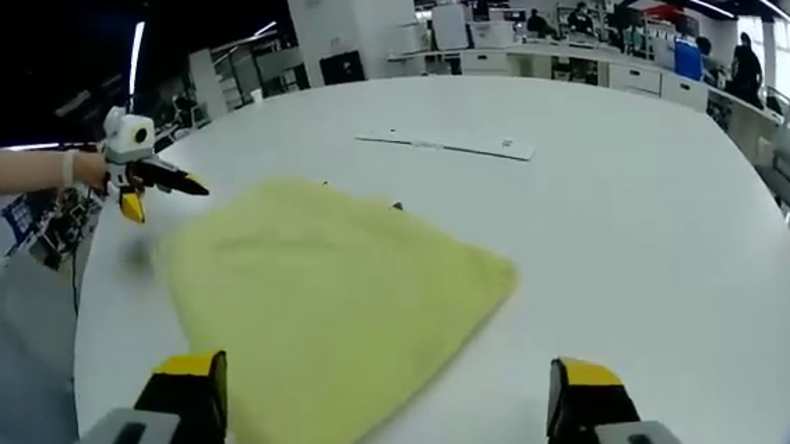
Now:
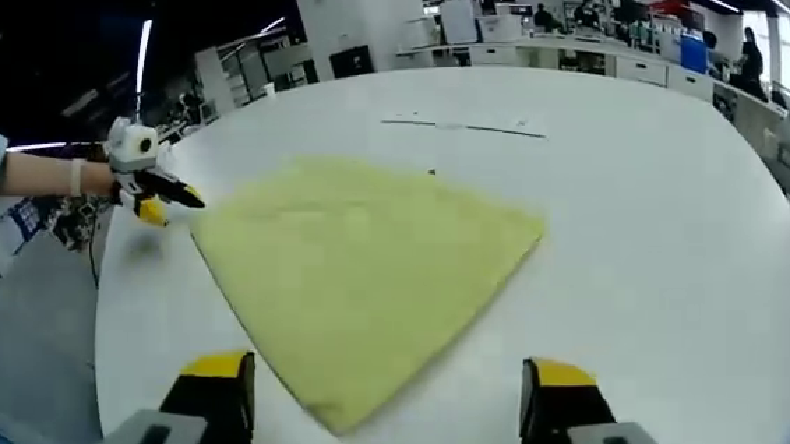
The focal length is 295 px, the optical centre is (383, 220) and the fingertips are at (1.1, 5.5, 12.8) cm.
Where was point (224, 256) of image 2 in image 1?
[188, 289]
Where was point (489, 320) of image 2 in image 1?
[449, 376]
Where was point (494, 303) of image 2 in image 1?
[457, 358]
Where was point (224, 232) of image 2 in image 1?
[189, 261]
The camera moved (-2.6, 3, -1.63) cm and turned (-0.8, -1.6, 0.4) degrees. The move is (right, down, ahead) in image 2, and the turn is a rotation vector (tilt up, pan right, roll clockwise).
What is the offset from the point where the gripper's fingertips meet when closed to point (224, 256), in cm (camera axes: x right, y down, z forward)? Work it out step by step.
Match in image 1: (188, 289)
Lens distortion: too large to triangulate
Depth by eye: about 26.2 cm
Right of the camera: about -15.9 cm
Down from the camera: about 3.6 cm
Offset = (right, down, depth) - fingertips = (-15.9, 3.6, 26.2) - (1.1, 5.5, 12.8) = (-17.0, -1.9, 13.4) cm
Would closing now pinch that exact spot? no
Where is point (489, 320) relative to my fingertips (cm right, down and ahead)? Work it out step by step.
Match in image 1: (449, 376)
Lens distortion: too large to triangulate
Depth by eye: about 15.3 cm
Right of the camera: about 6.0 cm
Down from the camera: about 5.7 cm
Offset = (right, down, depth) - fingertips = (6.0, 5.7, 15.3) - (1.1, 5.5, 12.8) = (4.9, 0.2, 2.5) cm
Would closing now pinch that exact spot? no
